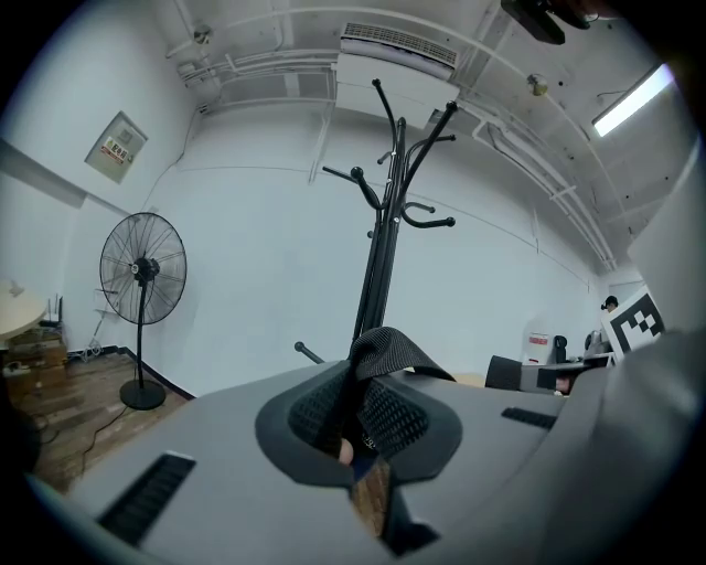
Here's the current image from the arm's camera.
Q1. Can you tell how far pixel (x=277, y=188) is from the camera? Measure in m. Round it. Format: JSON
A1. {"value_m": 1.29}

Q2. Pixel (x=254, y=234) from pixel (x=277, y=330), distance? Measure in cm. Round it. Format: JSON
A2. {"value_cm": 79}

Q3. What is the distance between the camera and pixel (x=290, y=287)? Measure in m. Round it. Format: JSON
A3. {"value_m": 1.19}

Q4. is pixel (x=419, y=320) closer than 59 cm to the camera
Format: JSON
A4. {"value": false}

